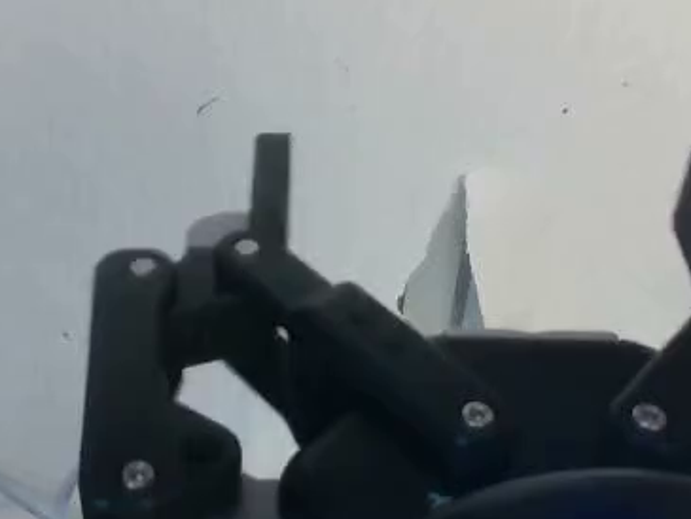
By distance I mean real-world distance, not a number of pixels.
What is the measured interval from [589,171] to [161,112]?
0.242m

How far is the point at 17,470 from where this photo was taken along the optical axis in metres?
0.860

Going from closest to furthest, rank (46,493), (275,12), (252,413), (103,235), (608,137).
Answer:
(275,12) < (608,137) < (103,235) < (252,413) < (46,493)

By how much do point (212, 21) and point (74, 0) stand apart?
2.76 inches

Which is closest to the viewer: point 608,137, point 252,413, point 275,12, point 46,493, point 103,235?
point 275,12

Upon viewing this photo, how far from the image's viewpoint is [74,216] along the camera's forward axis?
69.3 cm

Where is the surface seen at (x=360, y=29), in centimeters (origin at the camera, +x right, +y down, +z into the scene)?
(0.8, -11.8, 60.1)

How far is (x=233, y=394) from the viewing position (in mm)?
788

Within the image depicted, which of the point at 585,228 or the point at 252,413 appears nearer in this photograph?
the point at 585,228

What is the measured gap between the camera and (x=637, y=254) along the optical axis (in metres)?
0.697

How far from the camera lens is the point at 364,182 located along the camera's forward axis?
668 millimetres

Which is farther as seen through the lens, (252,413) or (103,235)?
(252,413)

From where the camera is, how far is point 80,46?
0.613 metres

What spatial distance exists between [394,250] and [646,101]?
171 mm

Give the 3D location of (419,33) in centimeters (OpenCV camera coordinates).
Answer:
(3.8, -11.6, 60.2)

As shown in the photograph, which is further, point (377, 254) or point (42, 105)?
point (377, 254)

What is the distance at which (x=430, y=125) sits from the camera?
0.640m

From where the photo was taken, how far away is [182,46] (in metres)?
0.611

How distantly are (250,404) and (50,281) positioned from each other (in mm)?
162

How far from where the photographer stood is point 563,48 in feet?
1.986

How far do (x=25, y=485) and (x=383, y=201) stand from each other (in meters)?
0.387

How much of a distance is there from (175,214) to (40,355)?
16.4cm

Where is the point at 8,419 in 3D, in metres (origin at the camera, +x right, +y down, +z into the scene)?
(-0.242, 0.115, 0.824)
